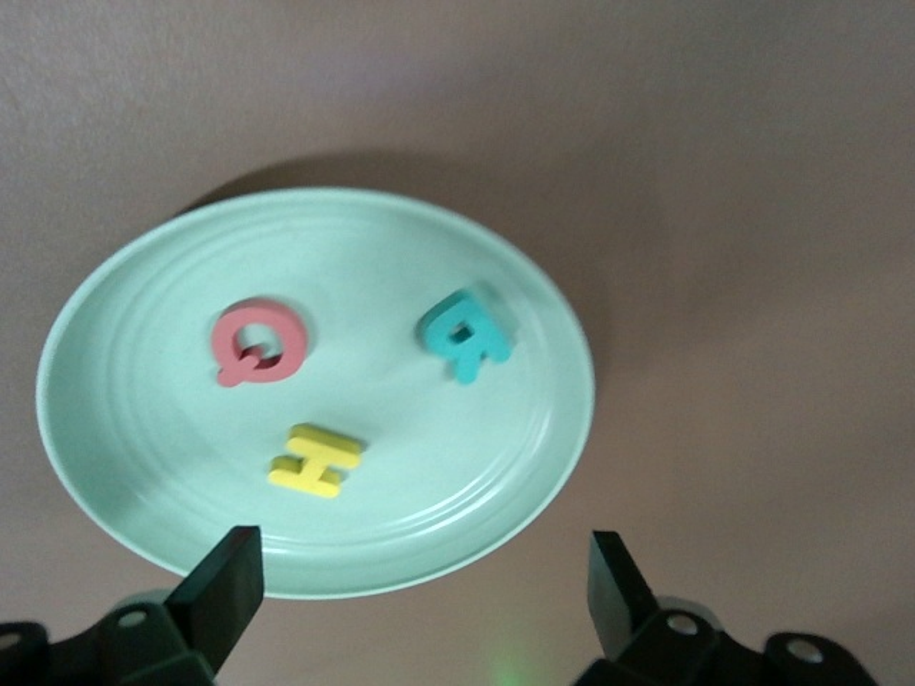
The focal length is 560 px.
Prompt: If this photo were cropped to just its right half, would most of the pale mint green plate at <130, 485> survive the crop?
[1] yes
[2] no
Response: [2]

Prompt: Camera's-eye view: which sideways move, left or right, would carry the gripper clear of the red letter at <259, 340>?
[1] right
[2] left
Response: [1]

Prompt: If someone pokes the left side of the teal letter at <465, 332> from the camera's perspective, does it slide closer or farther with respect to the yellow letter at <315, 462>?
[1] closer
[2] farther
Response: [2]

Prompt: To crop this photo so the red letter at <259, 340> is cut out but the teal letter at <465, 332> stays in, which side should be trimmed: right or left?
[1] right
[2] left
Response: [2]

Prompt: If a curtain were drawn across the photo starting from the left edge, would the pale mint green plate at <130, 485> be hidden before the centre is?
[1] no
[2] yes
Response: [2]

